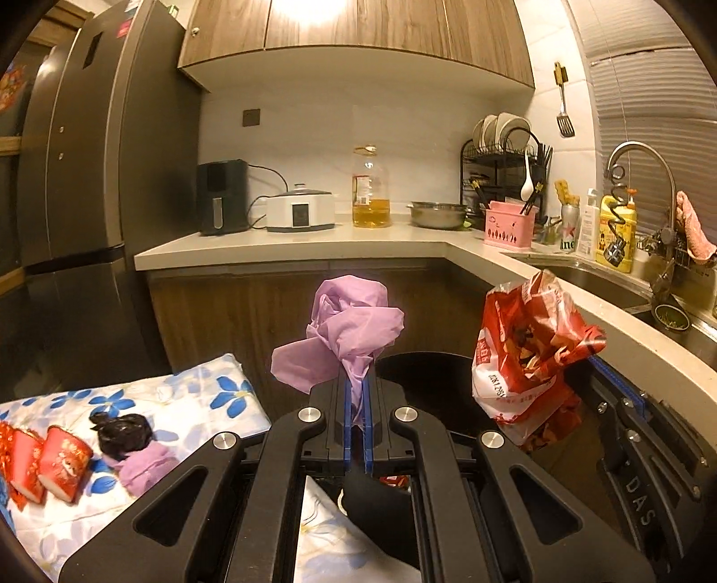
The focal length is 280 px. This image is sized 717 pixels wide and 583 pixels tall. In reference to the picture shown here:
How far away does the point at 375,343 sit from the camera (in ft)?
0.347

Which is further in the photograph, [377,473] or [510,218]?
[510,218]

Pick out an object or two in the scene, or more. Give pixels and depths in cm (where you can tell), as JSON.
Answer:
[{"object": "snack bag", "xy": [524, 354], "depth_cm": 11.9}, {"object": "dish rack", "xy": [507, 166], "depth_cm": 103.5}, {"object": "crumpled purple plastic bag", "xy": [345, 341], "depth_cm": 10.5}, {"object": "black knotted bag", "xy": [123, 433]}, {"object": "oil bottle", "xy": [370, 189], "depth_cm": 103.4}, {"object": "black trash bin", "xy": [430, 368], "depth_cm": 36.6}]

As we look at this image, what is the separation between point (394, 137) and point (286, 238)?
2.599ft

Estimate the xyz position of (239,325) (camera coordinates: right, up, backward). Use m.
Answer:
(-0.365, -0.099, -0.805)

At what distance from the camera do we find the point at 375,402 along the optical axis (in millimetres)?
84

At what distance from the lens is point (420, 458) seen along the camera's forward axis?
6.0cm

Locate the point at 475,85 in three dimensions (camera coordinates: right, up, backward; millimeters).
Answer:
(574, 1004, -968)

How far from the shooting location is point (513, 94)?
3.117 feet

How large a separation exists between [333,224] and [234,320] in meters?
0.532

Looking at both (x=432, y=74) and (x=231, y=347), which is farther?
(x=432, y=74)

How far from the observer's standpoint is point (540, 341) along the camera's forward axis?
0.110 meters

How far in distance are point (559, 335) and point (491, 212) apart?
0.780 meters

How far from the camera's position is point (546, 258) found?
2.249 feet

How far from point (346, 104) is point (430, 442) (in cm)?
139.7

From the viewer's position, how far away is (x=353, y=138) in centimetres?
116.0

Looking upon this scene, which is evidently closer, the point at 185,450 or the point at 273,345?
the point at 185,450

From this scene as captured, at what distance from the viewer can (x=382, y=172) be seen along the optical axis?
1.035m
